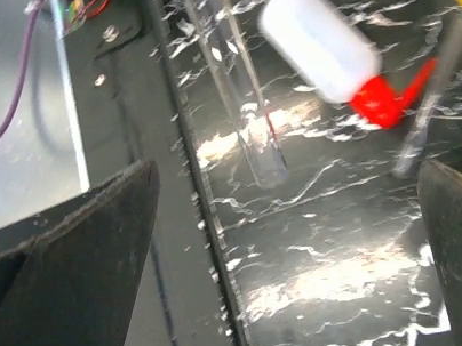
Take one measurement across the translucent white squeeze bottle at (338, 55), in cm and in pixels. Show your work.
True size ≈ 14.9 cm
Endpoints: (264, 7), (410, 102)
Size in pixels = √((410 − 264)² + (102 − 7)²) = 174 px
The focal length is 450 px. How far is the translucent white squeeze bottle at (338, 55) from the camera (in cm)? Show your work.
Distance = focal length × true size ÷ size in pixels = 450 × 14.9 ÷ 174 = 38.5 cm
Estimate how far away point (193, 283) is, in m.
0.42
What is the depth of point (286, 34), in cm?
38.7
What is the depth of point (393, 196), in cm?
38.1
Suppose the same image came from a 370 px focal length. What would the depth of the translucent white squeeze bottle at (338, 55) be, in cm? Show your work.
Distance = focal length × true size ÷ size in pixels = 370 × 14.9 ÷ 174 = 31.7 cm
